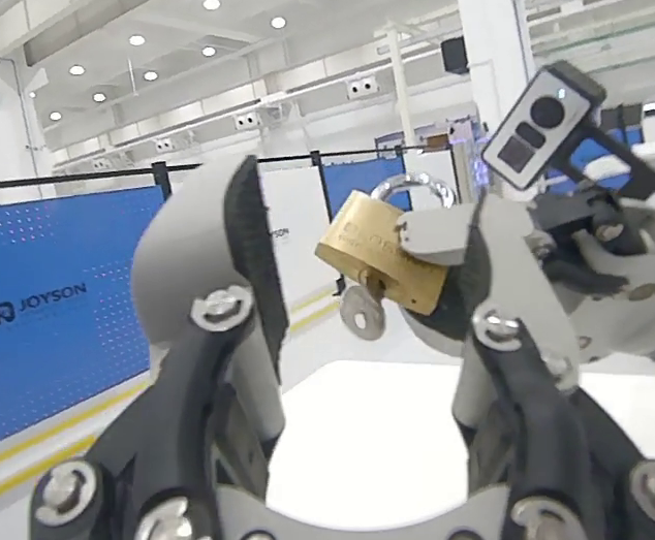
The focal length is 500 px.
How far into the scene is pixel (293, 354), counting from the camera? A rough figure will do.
Approximately 2.8 meters.
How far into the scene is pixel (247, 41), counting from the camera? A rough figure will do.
Approximately 8.8 meters.
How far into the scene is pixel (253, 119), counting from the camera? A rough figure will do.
Approximately 8.7 meters.
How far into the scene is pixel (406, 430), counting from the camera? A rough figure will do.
Approximately 0.6 meters.
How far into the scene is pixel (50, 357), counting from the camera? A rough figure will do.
Approximately 2.2 meters.
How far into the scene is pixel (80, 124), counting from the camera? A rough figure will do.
Approximately 10.3 meters.
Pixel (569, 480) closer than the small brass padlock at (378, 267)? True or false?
True.
